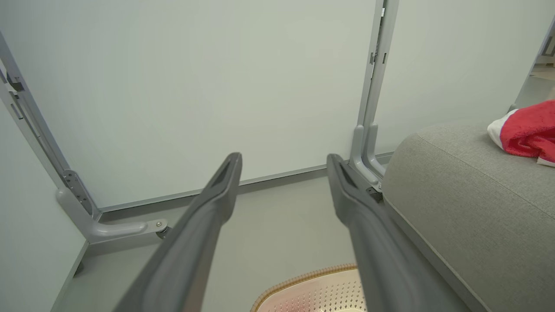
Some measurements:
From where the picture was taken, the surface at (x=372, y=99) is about 78.9 cm away.
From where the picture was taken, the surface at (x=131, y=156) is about 62.2 cm away.
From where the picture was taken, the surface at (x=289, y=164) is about 81.5 cm away.
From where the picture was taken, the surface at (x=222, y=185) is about 8.4 cm away.
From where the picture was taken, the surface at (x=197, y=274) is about 6.2 cm away.
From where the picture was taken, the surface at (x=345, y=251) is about 61.4 cm away.
